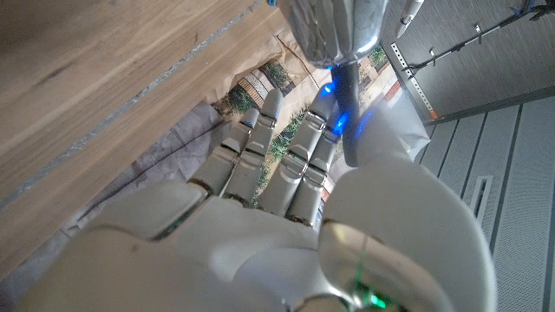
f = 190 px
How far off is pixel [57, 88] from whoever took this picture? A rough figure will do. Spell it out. seventeen centimetres
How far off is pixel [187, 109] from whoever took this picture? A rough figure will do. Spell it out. fifty-three centimetres
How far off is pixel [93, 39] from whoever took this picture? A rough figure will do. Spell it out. sixteen centimetres
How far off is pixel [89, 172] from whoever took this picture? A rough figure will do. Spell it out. thirty-three centimetres
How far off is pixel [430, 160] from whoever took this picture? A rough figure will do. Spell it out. one hundred eighty-five centimetres
